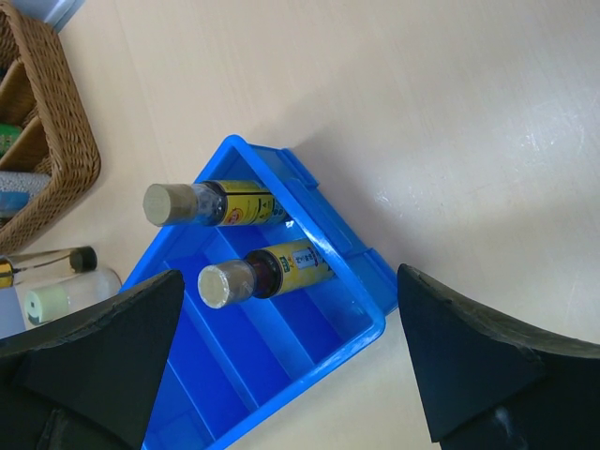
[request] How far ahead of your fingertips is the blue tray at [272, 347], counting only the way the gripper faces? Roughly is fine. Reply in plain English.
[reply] 3 inches more.
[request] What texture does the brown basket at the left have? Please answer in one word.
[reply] Woven
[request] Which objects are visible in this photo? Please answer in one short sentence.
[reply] A divided plastic container, several bottles, a basket and a pair of gripper fingers are visible on a flat surface.
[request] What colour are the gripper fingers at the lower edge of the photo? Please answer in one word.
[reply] Black
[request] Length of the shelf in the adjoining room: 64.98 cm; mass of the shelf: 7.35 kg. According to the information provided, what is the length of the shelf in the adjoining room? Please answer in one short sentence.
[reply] The length of the shelf is 64.98 cm.
